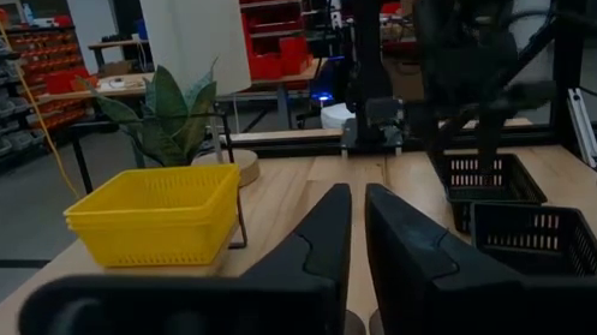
If the green plant gets towed away from the middle of the image, which side goes last, right or left?
right

After giving the photo a quarter turn to the right, is the gripper below or above the green plant?
below

